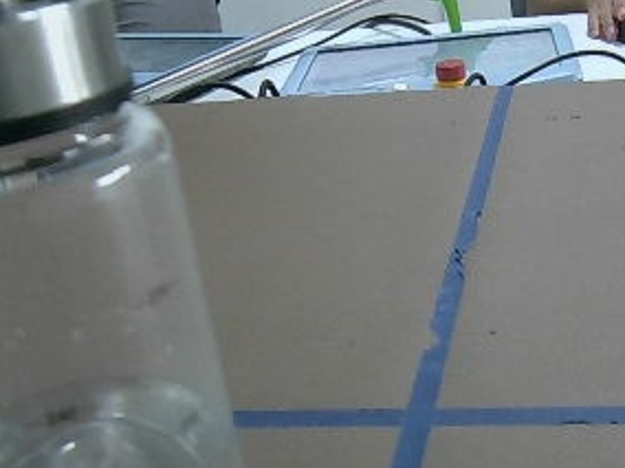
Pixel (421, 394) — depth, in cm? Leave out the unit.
35.3

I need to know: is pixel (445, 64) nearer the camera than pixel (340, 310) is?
Nope

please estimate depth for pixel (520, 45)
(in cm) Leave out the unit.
109.7

